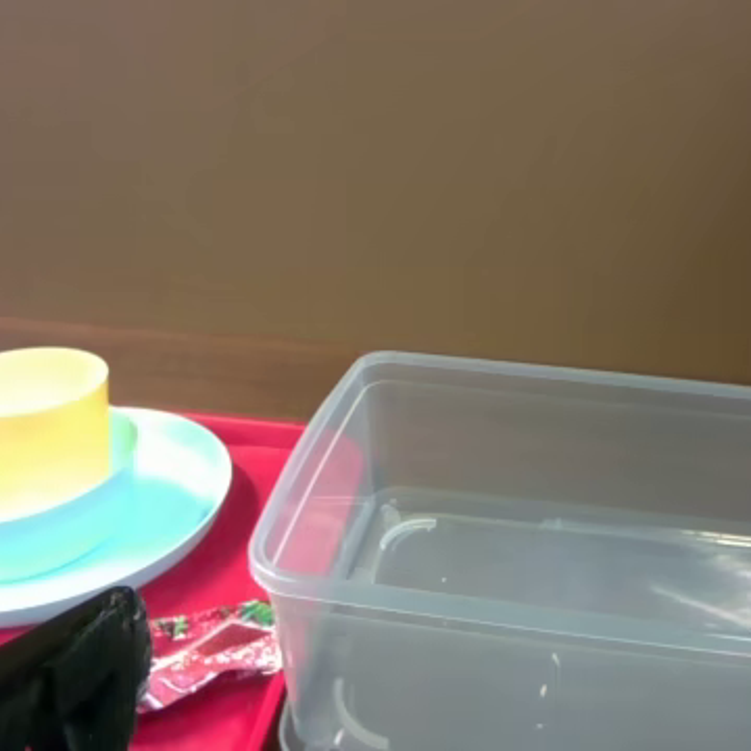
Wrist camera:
Prompt: To hide the part of the light blue plate at (180, 468), which half of the photo should you cover, the left or right?
Response: left

Prompt: Turning the picture 90 degrees clockwise into portrait, which half would hold the light blue plate at (180, 468), the bottom or top?
Response: top

